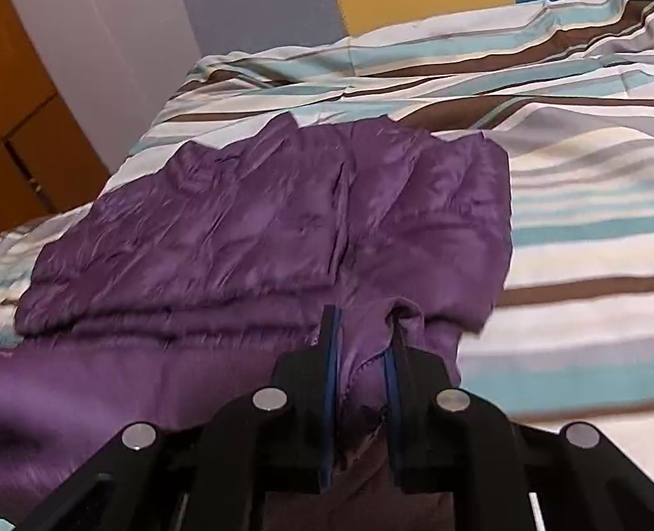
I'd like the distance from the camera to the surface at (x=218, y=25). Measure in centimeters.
89.3

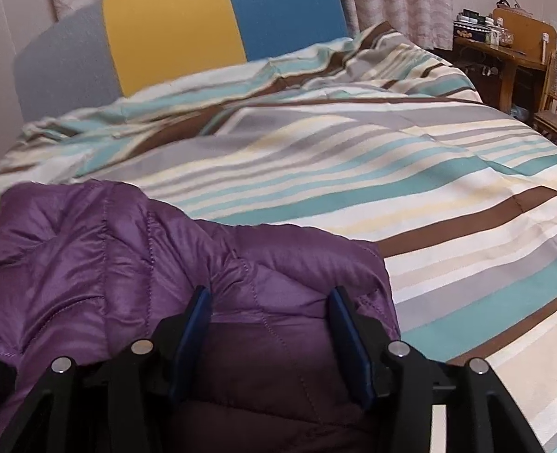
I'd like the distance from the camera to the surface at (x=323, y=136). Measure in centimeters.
24.4

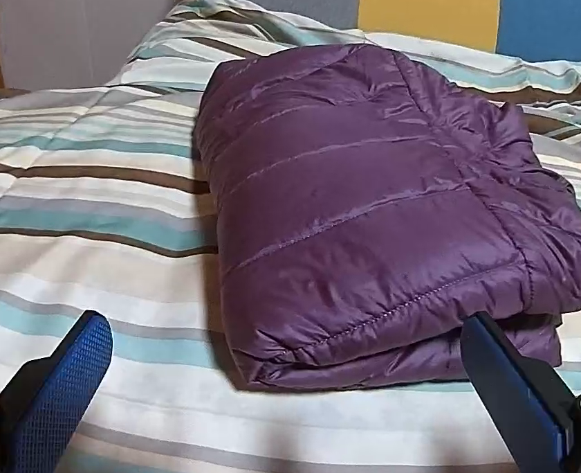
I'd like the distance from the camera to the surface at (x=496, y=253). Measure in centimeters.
20.5

